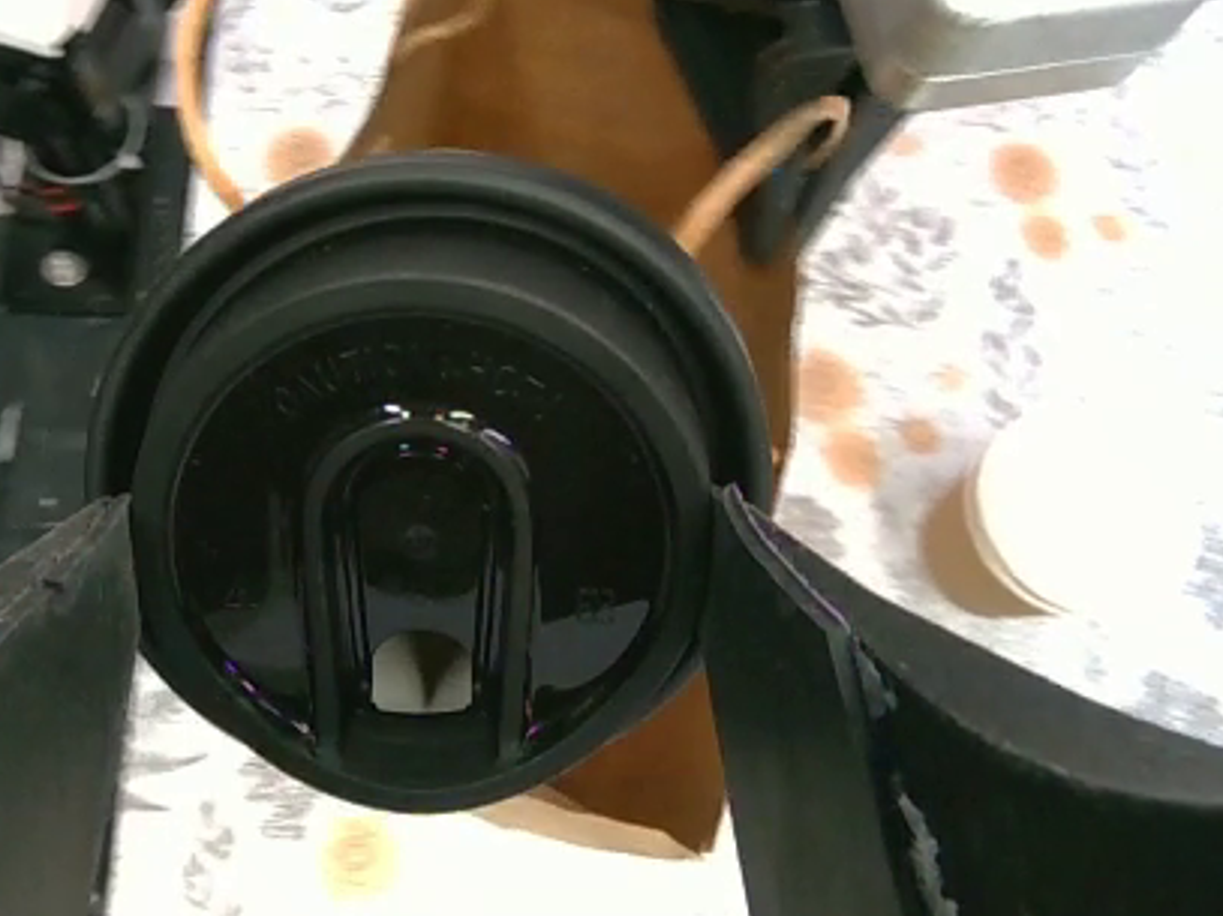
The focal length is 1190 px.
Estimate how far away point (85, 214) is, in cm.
62.3
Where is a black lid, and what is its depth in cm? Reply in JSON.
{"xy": [425, 418], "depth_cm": 13.4}
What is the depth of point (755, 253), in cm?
30.5
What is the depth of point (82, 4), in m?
0.499
